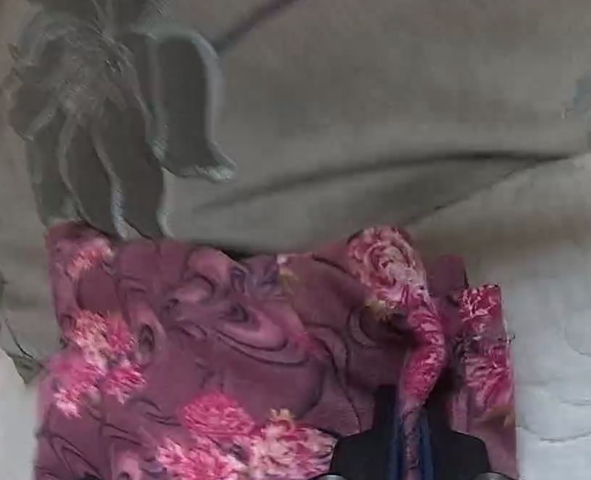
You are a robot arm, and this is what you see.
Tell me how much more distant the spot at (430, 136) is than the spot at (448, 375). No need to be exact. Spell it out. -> three centimetres
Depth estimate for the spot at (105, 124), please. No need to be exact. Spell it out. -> eighteen centimetres
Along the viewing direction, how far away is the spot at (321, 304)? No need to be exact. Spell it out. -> thirteen centimetres
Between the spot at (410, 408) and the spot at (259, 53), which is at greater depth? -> the spot at (259, 53)
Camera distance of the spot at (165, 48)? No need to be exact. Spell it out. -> fifteen centimetres
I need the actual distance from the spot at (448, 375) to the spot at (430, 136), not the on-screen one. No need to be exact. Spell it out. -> eight centimetres
